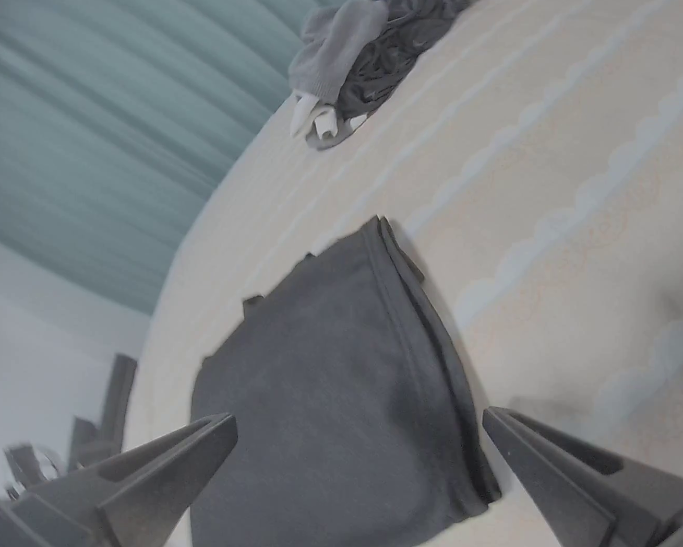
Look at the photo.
**Along the viewing direction, how far away is the spot at <194, 207>, in cm?**
~171.7 cm

**The spot at <120, 300> is how far from the camera, in cm?**
~215.1 cm

**Estimate how far the spot at <194, 207> lies from the spot at <114, 288> in the physical scene. I need it in cm.**
~125.0 cm

